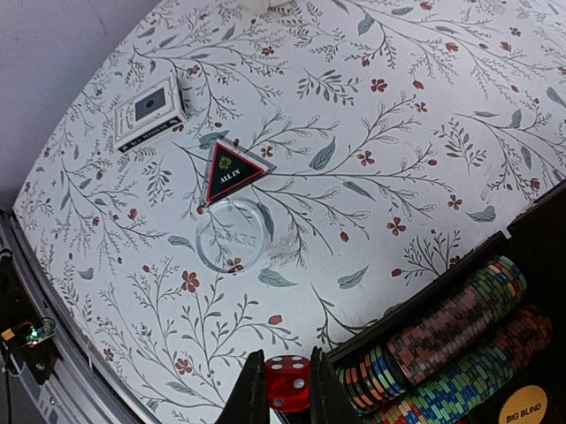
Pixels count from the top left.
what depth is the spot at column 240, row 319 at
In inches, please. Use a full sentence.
The camera is separated from the spot at column 240, row 319 by 9.1 in.
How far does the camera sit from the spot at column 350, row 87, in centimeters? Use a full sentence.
The distance from the camera to the spot at column 350, row 87 is 26.6 cm.
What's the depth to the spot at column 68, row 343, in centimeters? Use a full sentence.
From the viewpoint of this photo, the spot at column 68, row 343 is 26.2 cm away.
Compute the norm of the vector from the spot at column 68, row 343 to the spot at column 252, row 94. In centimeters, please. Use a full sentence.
distance from the spot at column 68, row 343 to the spot at column 252, row 94 is roughly 34.6 cm
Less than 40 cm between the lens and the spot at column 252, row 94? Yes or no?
Yes.
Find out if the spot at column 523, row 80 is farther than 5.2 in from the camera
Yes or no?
Yes.
